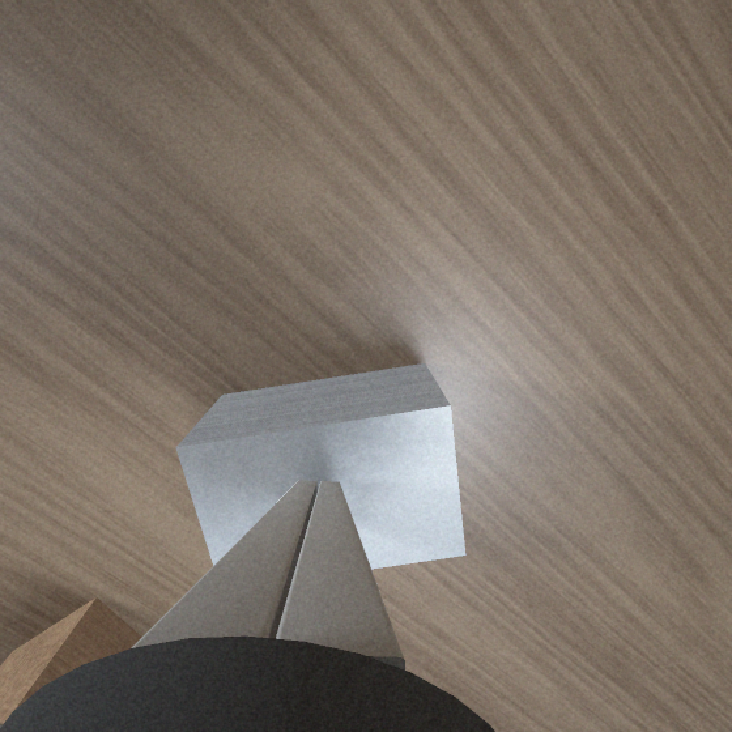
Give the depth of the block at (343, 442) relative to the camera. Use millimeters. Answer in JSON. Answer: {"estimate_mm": 107}
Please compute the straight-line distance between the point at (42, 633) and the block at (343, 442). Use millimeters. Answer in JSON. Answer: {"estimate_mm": 170}
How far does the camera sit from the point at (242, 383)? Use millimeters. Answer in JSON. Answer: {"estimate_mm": 143}
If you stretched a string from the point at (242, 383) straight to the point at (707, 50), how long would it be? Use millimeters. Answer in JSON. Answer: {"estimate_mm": 174}
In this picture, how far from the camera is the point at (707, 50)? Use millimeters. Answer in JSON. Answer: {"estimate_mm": 118}
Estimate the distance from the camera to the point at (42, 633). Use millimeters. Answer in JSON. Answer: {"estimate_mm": 170}
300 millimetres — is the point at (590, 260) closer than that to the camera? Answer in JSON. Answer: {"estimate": true}
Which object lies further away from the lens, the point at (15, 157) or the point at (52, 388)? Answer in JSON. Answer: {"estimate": "point at (52, 388)"}
